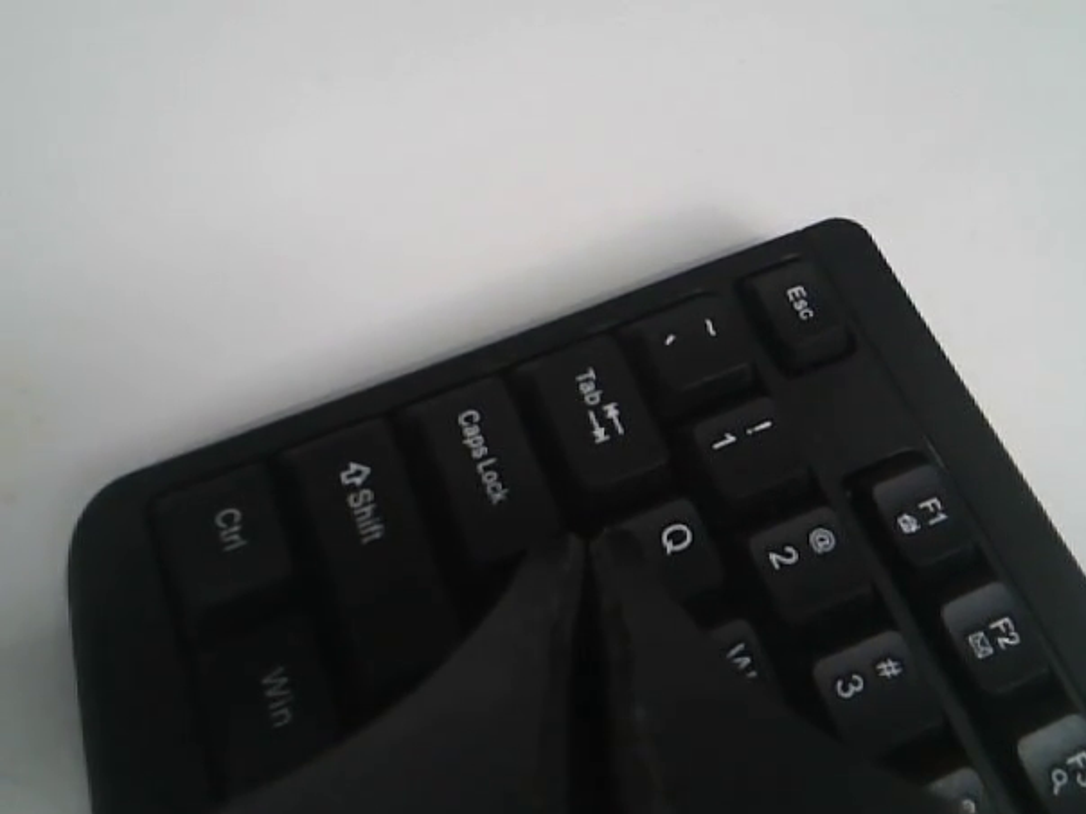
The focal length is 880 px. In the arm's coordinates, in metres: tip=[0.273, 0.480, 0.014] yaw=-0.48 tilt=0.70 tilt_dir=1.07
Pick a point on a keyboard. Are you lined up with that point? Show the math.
Keyboard: pixel (761, 414)
Spot straight below the gripper: (576, 656)
Error right in the picture ~ 0.027 m
Error up in the picture ~ 0.035 m
Picture right, in the arm's axes = (cos(yaw), sin(yaw)) = (cos(-0.48), sin(-0.48)) = (0.887, -0.462)
Picture up, in the arm's axes = (-sin(yaw), cos(yaw)) = (0.462, 0.887)
Move = error right * picture right + error up * picture up = 0.027 * (0.887, -0.462) + 0.035 * (0.462, 0.887) = (0.040, 0.019) m
Goal = tip + move = (0.273, 0.480) + (0.040, 0.019) = (0.313, 0.499) m
Distance to move = sqrt(0.040**2 + 0.019**2) = 0.044 m
Lined up (within 0.02 m)? 0.044 >= 0.02, so no
